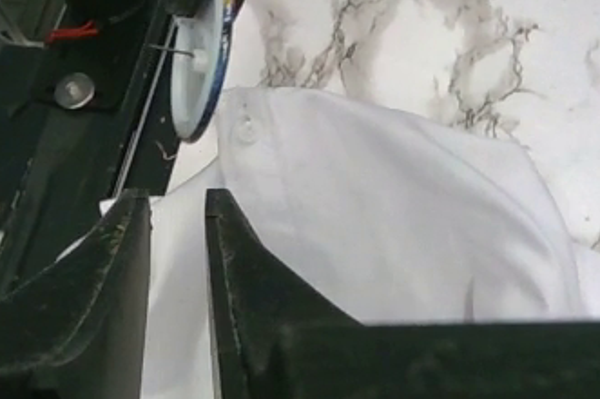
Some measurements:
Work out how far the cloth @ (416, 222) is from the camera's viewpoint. 12.4 inches.
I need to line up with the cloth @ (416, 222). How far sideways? Right by 3.9 inches.
